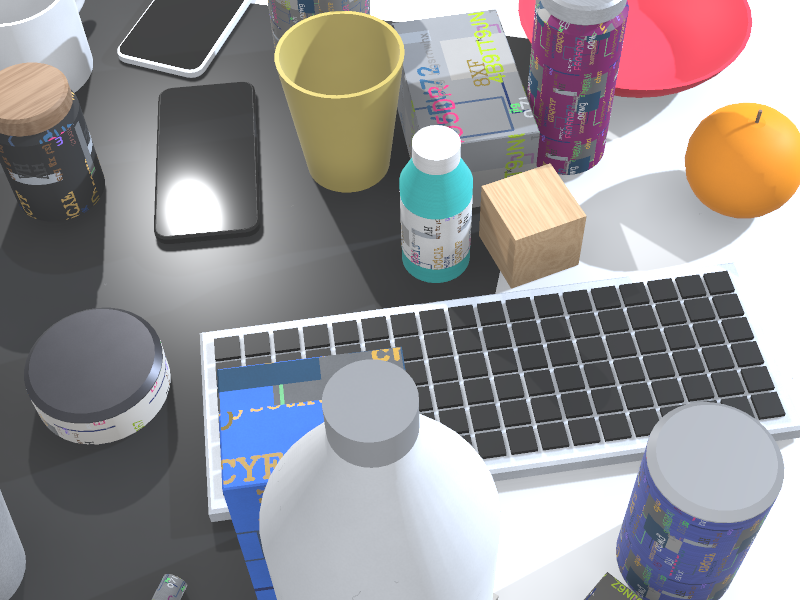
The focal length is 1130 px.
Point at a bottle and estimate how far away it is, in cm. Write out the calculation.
Location: (436, 207)
Endpoints: (400, 204), (471, 204)
Size in pixels = 471 - 400 = 71 px
Actual size ≈ 4.5 cm
Distance = focal length * actual size / size in pixels = 1130 * 4.5 / 71 = 71.6 cm
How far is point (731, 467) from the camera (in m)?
0.542
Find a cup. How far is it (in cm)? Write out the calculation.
Location: (349, 122)
Endpoints: (321, 185), (345, 11)
Size in pixels = sqrt((345 - 321)^2 + (185 - 11)^2) = 176 px
Actual size ≈ 12.3 cm
Distance = focal length * actual size / size in pixels = 1130 * 12.3 / 176 = 79.0 cm
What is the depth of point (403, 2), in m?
0.943
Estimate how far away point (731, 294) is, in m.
0.733
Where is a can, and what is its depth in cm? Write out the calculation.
Location: (697, 502)
Endpoints: (634, 486), (761, 526)
Size in pixels = sqrt((761 - 634)^2 + (526 - 486)^2) = 133 px
Actual size ≈ 6.3 cm
Distance = focal length * actual size / size in pixels = 1130 * 6.3 / 133 = 53.5 cm
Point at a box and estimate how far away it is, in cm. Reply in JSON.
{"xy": [468, 93], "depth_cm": 77.7}
